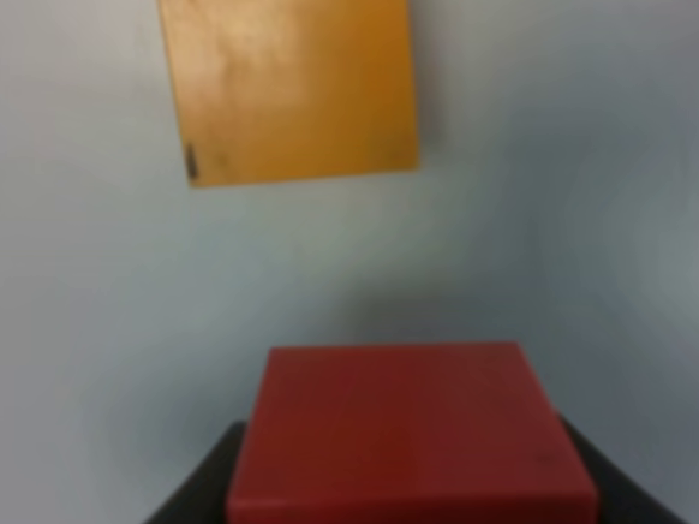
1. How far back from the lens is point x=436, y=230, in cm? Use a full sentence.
The photo places point x=436, y=230 at a depth of 17.1 cm.
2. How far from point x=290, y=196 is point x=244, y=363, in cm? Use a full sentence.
The 3D distance between point x=244, y=363 and point x=290, y=196 comes to 4.4 cm.
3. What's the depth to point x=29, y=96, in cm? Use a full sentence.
Point x=29, y=96 has a depth from the camera of 16.1 cm.
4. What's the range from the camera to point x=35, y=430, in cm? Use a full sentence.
The camera is separated from point x=35, y=430 by 18.1 cm.
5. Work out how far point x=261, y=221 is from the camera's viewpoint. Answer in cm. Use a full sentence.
Point x=261, y=221 lies at roughly 17.0 cm from the camera.
